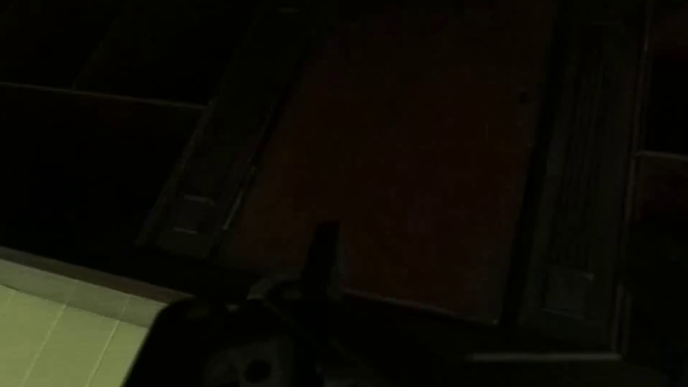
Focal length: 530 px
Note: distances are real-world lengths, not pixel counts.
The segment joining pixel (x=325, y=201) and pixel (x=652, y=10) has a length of 211 mm.
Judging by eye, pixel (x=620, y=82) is 261 mm from the camera.
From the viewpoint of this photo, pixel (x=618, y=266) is 222 mm away.
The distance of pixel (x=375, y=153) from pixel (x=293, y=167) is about 48 mm.
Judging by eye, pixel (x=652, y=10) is 277 mm from the camera.
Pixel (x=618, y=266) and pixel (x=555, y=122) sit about 80 mm from each other.
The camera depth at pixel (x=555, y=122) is 261 mm.
